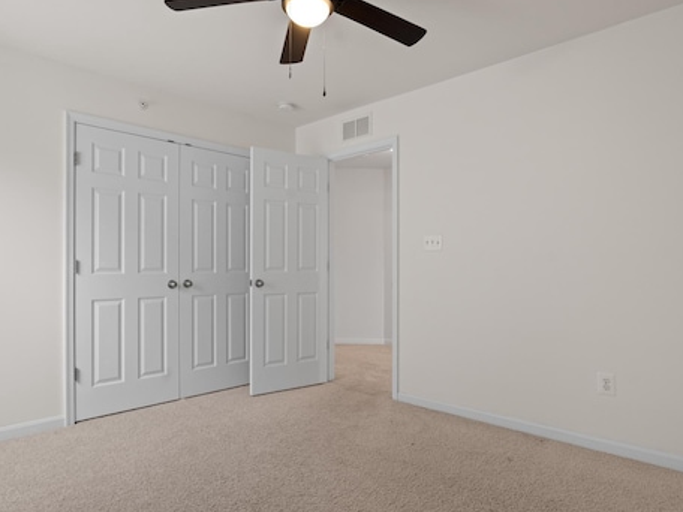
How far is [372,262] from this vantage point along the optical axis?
6713 millimetres

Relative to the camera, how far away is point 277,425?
3.10m

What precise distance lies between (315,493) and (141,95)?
3.12 m

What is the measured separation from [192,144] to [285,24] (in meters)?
1.54

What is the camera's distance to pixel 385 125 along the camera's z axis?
3892mm

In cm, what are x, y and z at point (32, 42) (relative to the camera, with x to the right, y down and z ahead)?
(-195, -134, 285)

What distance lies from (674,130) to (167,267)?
3480mm

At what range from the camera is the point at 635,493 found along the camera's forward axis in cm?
221

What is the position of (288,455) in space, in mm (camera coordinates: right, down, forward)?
(-308, 1153, 2589)

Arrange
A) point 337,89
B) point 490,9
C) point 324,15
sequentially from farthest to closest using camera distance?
1. point 337,89
2. point 490,9
3. point 324,15

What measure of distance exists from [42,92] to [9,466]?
2.36 meters

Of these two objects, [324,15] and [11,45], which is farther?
[11,45]

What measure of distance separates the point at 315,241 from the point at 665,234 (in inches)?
105

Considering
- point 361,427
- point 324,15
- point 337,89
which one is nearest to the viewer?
point 324,15

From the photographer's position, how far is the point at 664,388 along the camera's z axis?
100 inches

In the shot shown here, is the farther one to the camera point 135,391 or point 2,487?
point 135,391

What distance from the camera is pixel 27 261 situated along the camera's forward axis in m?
2.96

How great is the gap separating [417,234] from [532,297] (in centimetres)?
101

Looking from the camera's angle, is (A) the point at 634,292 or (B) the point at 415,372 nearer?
(A) the point at 634,292

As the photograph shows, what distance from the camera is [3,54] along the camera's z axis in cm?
290

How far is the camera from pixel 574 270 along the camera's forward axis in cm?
286

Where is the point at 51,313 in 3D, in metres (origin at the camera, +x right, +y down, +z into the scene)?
(-1.99, 0.40, 3.06)

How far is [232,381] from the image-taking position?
13.3 feet
